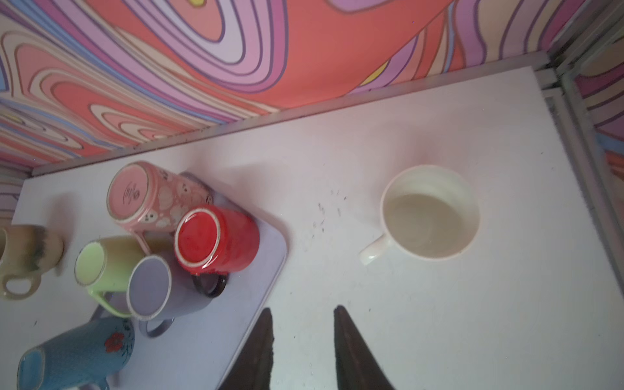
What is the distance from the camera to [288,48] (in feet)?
1.01

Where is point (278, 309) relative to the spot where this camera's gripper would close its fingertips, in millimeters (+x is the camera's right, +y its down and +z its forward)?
(-29, 104, 217)

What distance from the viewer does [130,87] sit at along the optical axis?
36.9cm

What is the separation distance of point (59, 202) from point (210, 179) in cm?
43.4

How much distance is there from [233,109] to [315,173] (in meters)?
0.20

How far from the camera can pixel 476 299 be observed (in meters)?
0.25

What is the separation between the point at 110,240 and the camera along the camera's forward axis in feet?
1.01

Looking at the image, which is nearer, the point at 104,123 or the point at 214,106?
the point at 214,106

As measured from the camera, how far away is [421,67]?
33.6 centimetres

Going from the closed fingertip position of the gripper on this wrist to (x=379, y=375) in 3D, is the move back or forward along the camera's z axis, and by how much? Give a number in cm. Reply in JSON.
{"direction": "back", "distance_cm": 3.5}

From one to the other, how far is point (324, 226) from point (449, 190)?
16.3 cm

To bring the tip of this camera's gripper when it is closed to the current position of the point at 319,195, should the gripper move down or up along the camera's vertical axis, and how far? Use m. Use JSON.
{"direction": "up", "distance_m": 0.048}

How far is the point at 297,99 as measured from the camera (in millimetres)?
396

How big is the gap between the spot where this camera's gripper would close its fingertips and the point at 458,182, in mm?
187

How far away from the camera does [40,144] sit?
51.4 centimetres

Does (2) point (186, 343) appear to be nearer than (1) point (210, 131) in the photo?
Yes

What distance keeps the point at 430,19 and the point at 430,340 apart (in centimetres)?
36.6

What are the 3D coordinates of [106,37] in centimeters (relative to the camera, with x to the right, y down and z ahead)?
(-25.9, -19.7, 29.2)

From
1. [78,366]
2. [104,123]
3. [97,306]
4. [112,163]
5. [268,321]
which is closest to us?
[268,321]

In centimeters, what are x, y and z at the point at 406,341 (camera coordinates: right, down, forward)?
(12.8, 16.5, 26.0)

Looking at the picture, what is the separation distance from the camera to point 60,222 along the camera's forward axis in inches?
19.85

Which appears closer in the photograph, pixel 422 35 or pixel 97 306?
pixel 422 35

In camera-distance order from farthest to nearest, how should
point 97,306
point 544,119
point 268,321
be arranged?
point 97,306 → point 544,119 → point 268,321

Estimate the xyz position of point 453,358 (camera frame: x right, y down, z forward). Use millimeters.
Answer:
(173, 172, 243)

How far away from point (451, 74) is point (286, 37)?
258 millimetres

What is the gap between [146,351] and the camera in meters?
0.35

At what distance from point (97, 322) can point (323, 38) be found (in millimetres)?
529
